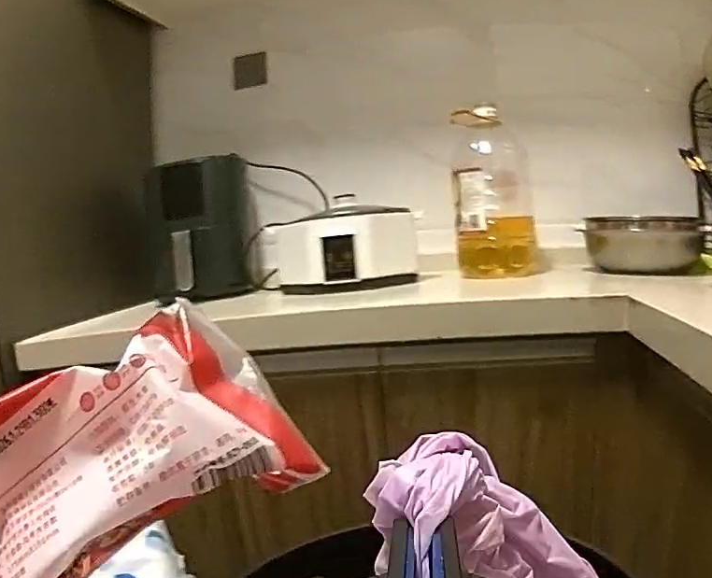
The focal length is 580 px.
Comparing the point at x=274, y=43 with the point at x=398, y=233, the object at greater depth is the point at x=274, y=43.
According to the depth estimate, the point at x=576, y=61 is 1.20 m from the camera.
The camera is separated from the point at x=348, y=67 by 1.31 m.
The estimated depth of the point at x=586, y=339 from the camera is 0.72 m.
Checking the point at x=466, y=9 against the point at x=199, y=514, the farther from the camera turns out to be the point at x=466, y=9.
